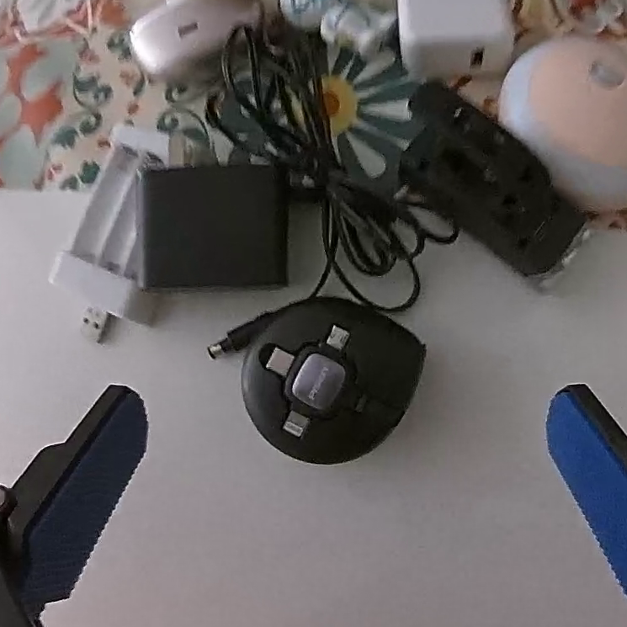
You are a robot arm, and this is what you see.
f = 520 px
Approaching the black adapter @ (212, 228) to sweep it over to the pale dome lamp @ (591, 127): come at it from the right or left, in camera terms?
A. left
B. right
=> A. left
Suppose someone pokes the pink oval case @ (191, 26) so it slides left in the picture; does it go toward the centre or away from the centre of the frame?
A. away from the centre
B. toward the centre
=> A. away from the centre
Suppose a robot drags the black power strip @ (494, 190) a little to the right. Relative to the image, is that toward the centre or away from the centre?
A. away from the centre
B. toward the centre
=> A. away from the centre
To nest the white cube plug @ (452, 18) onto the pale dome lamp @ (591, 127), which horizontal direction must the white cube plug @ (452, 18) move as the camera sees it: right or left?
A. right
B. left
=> A. right
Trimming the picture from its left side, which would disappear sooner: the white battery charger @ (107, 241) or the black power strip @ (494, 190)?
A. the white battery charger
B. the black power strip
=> A. the white battery charger
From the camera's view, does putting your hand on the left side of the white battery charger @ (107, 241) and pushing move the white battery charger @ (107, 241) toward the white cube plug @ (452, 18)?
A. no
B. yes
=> B. yes
